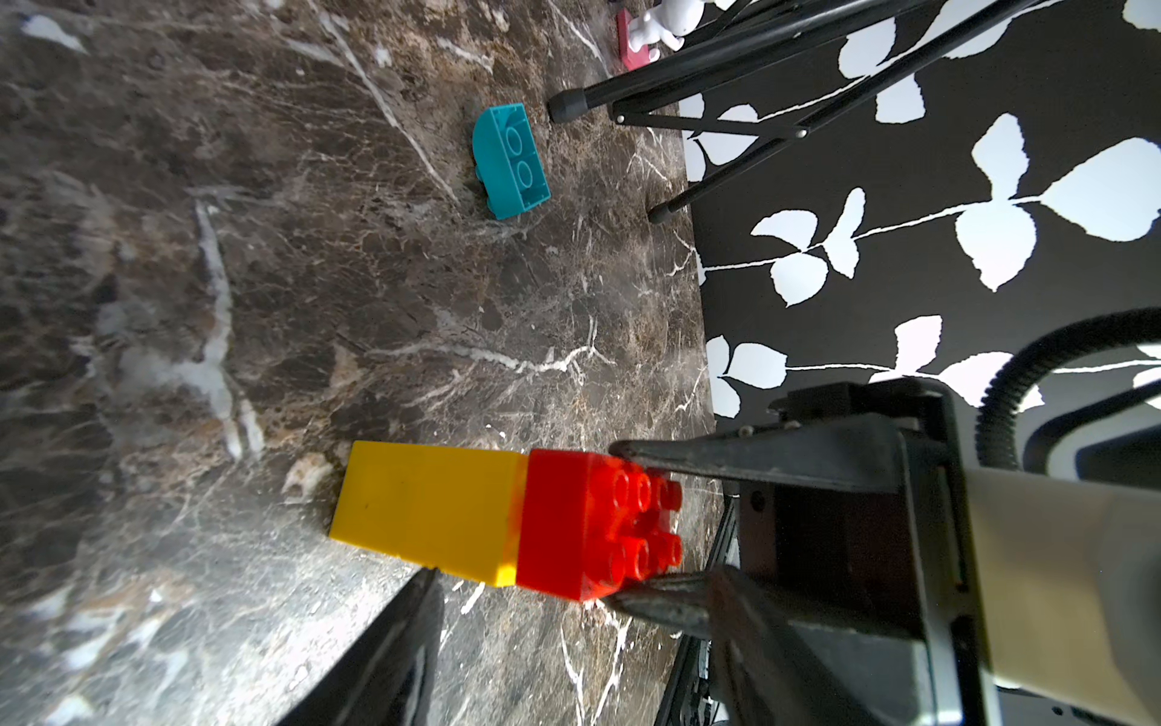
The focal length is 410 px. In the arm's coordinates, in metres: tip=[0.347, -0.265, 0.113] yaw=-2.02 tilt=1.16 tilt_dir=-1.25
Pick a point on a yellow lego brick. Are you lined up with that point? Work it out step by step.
Yellow lego brick: pixel (429, 503)
Where the gripper would land if lowered straight down: (533, 575)
Error right in the image ≈ -0.001 m
Error up in the image ≈ 0.014 m
Image right, in the arm's axes = (cos(yaw), sin(yaw)) = (cos(-2.02), sin(-2.02)) = (-0.434, -0.901)
Image up, in the arm's axes = (-sin(yaw), cos(yaw)) = (0.901, -0.434)
Move = error right * image right + error up * image up = -0.001 * (-0.434, -0.901) + 0.014 * (0.901, -0.434) = (0.013, -0.005) m
Goal = tip + move = (0.347, -0.265) + (0.013, -0.005) = (0.360, -0.270) m
Distance to move = sqrt(0.013^2 + (-0.005)^2) = 0.014 m
Lined up (within 0.02 m)? 0.014 < 0.02, so yes
